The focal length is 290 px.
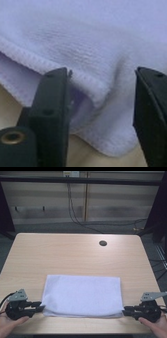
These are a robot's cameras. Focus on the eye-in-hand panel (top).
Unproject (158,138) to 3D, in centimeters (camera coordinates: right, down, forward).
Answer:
(2.0, 1.5, 7.9)

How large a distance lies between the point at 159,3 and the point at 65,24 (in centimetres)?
9.0

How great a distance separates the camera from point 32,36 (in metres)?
0.126

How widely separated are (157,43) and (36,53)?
0.088m

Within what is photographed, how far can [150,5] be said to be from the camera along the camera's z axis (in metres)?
0.193

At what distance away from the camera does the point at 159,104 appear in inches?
3.18

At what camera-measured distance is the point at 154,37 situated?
0.179 meters

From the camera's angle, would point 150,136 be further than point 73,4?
No

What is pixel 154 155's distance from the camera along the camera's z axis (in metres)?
0.082

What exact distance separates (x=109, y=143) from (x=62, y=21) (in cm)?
6.4

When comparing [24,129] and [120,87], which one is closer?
[24,129]

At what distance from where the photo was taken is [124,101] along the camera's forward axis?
5.47 inches

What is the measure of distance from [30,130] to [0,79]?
2.02 inches

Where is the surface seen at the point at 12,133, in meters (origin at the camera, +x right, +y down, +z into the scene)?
(-0.017, 0.012, 0.070)

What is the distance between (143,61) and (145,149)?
0.243 feet

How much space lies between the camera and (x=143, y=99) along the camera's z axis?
0.299 feet

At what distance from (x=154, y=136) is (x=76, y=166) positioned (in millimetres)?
69

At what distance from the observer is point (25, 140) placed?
68mm

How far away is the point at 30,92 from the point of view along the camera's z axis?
117 millimetres

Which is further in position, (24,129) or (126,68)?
(126,68)

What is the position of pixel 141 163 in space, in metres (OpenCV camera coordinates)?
(0.029, 0.041, 0.148)
